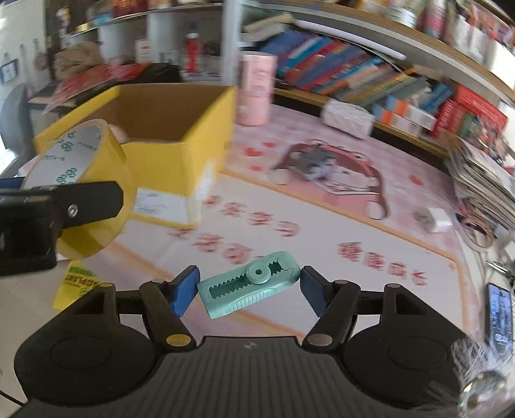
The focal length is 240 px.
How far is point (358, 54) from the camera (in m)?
0.52
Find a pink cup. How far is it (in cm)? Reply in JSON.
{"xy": [257, 89], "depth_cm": 46.5}
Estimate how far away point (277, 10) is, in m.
0.57
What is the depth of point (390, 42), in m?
0.50
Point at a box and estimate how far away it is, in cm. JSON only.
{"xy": [180, 160], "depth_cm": 22.2}
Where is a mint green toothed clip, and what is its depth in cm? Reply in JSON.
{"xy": [249, 285], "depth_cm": 12.6}
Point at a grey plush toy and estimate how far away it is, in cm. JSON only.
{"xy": [314, 162], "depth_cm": 35.9}
